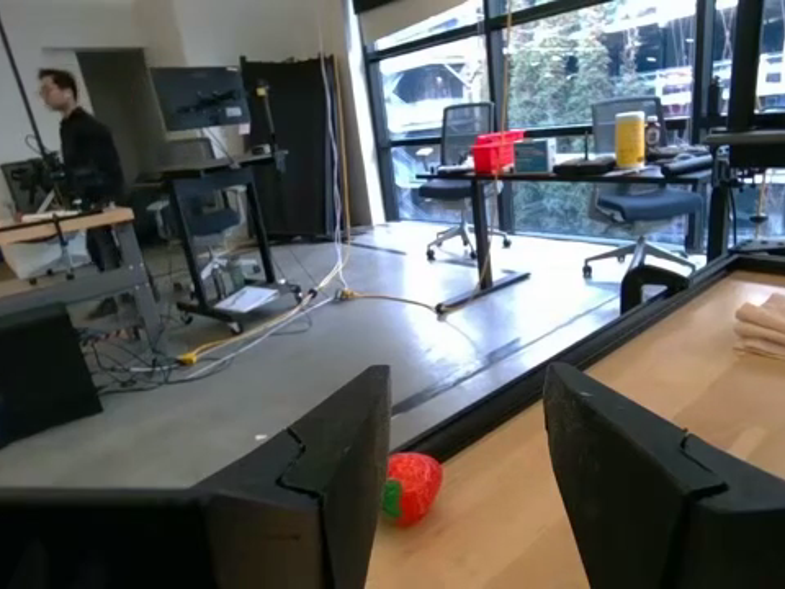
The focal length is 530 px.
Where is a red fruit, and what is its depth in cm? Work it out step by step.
Location: (412, 468)
Endpoints: (406, 525), (417, 454)
Span in the image = sqrt((417 - 406)^2 + (525 - 454)^2) = 72 px
Physical span: about 4.4 cm
Depth = focal length * physical span / span in the image = 530 * 4.4 / 72 = 32.4 cm
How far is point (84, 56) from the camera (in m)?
4.330
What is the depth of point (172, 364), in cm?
274.8
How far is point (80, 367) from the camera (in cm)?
231.9
